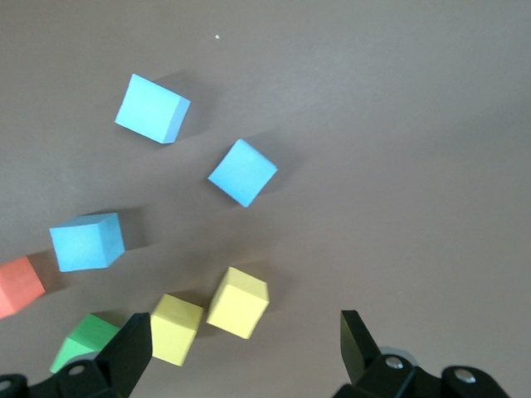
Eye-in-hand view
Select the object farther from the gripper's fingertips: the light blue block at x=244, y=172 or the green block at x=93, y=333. The green block.
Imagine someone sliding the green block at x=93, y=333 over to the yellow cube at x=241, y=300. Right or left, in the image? Right.
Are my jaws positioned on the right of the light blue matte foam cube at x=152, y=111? Yes.
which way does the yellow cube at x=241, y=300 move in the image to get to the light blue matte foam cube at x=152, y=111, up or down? Up.
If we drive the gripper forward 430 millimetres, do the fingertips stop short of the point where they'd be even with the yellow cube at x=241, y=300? No.
